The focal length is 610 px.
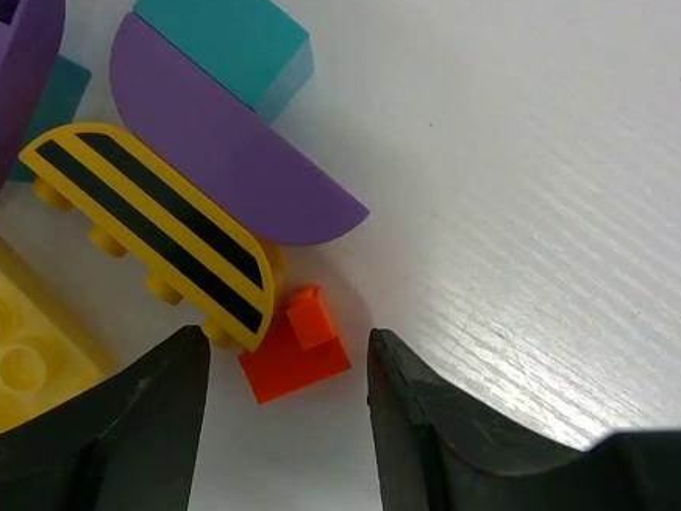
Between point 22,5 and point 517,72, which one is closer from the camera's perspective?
point 22,5

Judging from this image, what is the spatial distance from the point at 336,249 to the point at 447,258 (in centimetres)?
2.8

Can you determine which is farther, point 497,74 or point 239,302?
point 497,74

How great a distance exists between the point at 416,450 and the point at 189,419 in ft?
0.204

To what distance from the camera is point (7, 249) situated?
0.502ft

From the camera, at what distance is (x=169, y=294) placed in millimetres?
130

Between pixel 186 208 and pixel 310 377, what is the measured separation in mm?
48

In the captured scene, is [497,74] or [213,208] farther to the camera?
[497,74]

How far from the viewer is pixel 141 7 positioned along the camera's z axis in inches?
4.72

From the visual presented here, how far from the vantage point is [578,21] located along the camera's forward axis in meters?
0.151

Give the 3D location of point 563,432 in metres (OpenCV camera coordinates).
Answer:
(0.057, 0.045, 0.157)

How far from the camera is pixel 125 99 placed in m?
0.121

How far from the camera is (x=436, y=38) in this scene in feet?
0.497

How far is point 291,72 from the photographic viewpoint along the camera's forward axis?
131mm

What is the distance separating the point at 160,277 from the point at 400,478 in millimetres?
65

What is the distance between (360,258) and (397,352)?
0.124 ft

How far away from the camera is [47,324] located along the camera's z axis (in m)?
0.147

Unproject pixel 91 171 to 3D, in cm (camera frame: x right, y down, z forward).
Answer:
(-5.1, -1.7, 12.1)

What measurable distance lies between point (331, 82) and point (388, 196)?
0.031 metres

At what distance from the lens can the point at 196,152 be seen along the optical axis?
0.121m

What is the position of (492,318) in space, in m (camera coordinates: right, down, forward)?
(0.038, 0.016, 0.155)
